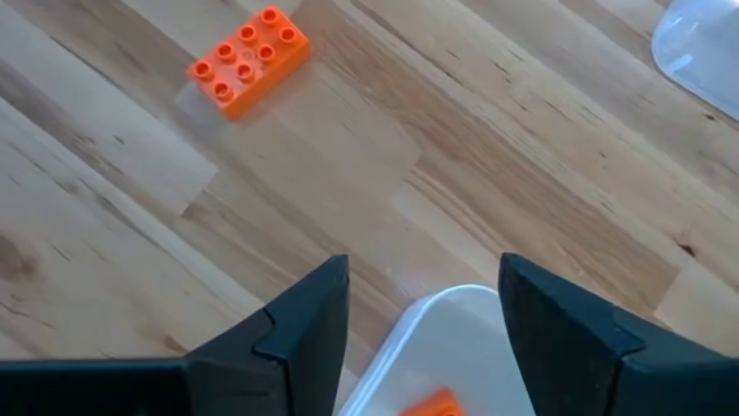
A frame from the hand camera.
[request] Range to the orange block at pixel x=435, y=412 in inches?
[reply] 8.4 in
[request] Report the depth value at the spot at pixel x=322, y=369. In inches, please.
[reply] 3.2 in
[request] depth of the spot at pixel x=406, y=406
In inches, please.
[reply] 9.3 in
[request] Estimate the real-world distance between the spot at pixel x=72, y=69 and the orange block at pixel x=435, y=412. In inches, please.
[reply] 11.1 in
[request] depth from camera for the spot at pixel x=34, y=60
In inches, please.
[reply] 10.0 in
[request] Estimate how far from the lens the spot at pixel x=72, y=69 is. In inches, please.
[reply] 10.0 in
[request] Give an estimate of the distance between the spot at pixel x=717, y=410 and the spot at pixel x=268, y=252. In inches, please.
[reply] 8.8 in
